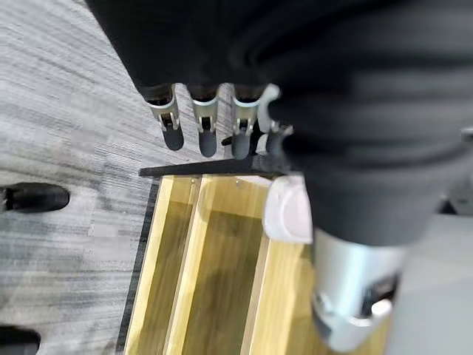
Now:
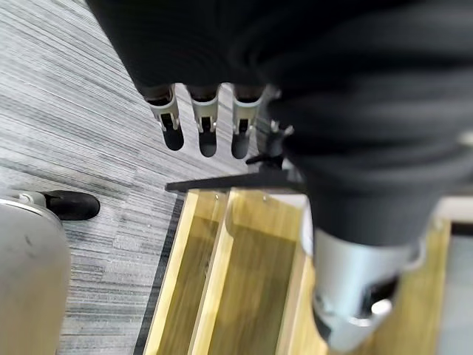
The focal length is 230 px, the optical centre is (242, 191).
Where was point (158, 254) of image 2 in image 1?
[137, 240]
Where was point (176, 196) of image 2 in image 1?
[151, 181]
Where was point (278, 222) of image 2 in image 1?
[251, 203]
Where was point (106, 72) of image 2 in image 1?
[63, 51]
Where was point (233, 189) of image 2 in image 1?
[204, 176]
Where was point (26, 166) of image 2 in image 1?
out of view
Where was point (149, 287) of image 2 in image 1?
[130, 271]
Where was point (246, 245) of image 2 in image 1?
[220, 228]
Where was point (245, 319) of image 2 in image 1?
[222, 296]
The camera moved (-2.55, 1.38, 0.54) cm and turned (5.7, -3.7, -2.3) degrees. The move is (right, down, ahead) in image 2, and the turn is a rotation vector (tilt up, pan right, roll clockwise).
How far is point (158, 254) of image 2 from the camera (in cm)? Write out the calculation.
Same point in image 1: (137, 240)
Lens distortion: small
Corrected for the turn = (137, 240) rotated by (-5.7, 3.7, 2.3) degrees = (150, 259)
Disparity in x = 150 - 158 = -8 px, too small to triangulate
Depth by eye ≈ 62.2 cm
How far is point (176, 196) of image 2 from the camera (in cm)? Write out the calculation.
Same point in image 1: (151, 181)
Lens distortion: small
Corrected for the turn = (151, 181) rotated by (-5.7, 3.7, 2.3) degrees = (168, 201)
Disparity in x = 168 - 176 = -8 px, too small to triangulate
Depth by eye ≈ 65.0 cm
